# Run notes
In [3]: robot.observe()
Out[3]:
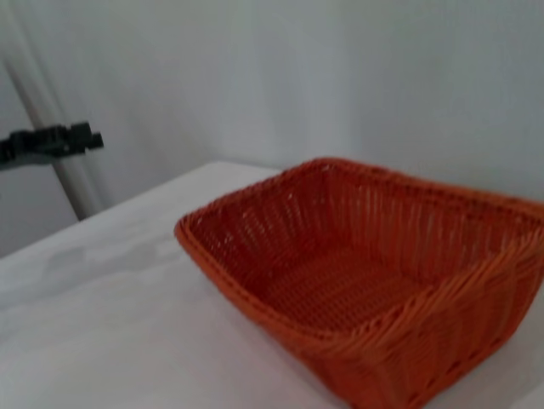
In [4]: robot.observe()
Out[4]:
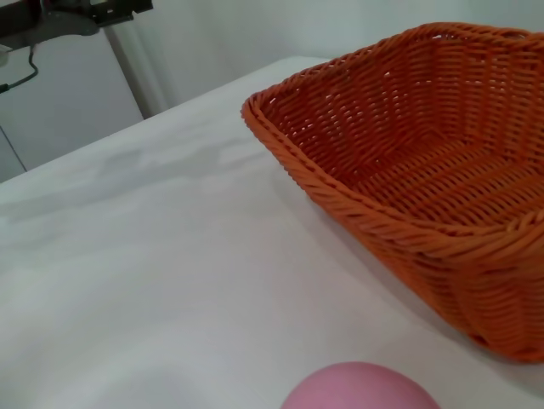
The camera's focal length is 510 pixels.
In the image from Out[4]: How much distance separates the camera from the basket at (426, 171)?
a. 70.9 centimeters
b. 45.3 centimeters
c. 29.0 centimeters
b. 45.3 centimeters
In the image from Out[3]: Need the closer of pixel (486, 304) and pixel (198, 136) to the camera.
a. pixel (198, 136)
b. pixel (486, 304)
b. pixel (486, 304)
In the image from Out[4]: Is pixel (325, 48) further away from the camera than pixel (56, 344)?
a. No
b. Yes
b. Yes
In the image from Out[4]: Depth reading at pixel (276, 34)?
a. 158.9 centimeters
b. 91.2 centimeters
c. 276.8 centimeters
b. 91.2 centimeters
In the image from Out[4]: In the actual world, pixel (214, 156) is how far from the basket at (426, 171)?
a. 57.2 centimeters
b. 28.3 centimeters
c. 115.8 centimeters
b. 28.3 centimeters
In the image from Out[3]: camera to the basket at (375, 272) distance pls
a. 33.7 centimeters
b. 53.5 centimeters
b. 53.5 centimeters
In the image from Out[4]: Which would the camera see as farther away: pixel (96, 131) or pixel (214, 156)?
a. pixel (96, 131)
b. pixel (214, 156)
a. pixel (96, 131)
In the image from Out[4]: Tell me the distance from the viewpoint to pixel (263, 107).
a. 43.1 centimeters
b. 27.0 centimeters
a. 43.1 centimeters
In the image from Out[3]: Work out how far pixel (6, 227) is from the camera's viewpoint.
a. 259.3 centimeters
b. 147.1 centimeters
b. 147.1 centimeters
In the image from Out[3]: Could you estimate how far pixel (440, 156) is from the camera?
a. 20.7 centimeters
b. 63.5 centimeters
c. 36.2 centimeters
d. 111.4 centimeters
b. 63.5 centimeters
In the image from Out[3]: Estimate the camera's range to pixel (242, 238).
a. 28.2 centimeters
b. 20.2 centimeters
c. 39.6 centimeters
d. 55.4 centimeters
d. 55.4 centimeters
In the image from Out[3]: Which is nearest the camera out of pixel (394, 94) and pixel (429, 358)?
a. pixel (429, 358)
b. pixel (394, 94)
a. pixel (429, 358)
